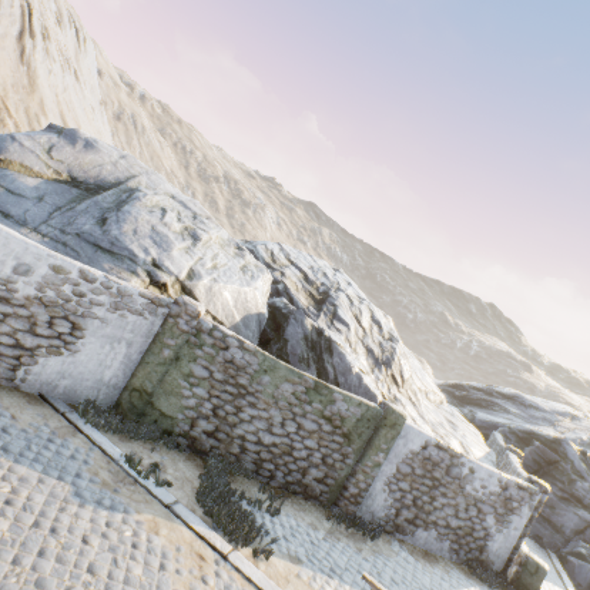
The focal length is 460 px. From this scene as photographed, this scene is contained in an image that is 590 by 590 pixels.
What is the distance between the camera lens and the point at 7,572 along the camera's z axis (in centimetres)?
626

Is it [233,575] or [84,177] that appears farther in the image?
[84,177]

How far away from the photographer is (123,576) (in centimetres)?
713

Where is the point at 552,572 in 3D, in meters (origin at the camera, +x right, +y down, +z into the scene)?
(10.11, 10.76, 18.01)

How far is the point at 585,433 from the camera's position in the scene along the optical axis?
27.6 meters

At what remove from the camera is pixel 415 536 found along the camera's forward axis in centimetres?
1349

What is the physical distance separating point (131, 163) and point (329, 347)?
1001 cm

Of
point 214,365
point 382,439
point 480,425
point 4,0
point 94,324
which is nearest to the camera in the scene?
point 94,324

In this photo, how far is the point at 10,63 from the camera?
30.3 meters

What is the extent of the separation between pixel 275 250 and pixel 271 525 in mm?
14100

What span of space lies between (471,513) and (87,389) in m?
11.3

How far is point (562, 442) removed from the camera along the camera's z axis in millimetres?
23364

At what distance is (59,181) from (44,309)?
5.71 meters

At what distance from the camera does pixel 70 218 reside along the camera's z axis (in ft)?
40.1

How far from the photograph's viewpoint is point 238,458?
473 inches

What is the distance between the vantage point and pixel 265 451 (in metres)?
12.1

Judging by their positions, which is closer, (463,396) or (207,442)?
(207,442)

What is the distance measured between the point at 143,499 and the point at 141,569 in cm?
171

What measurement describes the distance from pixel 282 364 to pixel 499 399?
2600 centimetres

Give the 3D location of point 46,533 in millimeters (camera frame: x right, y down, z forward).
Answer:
(-3572, 3431, 7127)

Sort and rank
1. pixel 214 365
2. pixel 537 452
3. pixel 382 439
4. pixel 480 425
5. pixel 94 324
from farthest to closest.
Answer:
pixel 480 425 > pixel 537 452 > pixel 382 439 > pixel 214 365 > pixel 94 324

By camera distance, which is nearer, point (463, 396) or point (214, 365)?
point (214, 365)

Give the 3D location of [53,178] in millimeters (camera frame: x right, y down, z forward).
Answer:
(-7157, -3518, 13888)
